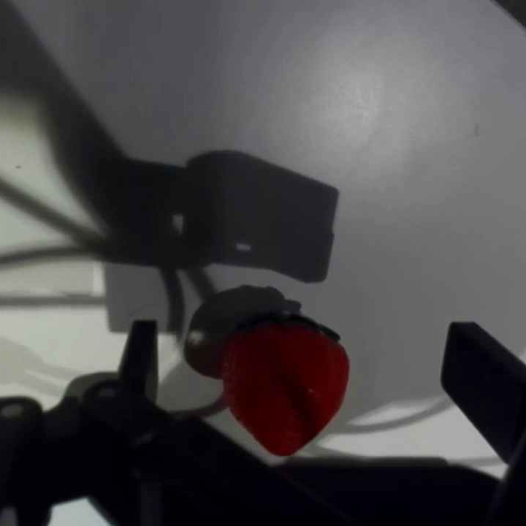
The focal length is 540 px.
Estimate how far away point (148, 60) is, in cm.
16.7
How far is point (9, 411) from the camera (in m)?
0.105
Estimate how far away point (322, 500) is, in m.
0.077
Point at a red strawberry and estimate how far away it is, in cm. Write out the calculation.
Pixel: (285, 362)
Endpoints: (238, 332), (328, 422)
Apparent size = sqrt((328 - 238)^2 + (422 - 332)^2) = 127 px
Physical size ≈ 4.6 cm
Distance = focal length * physical size / apparent size = 540 * 4.6 / 127 = 19.6 cm
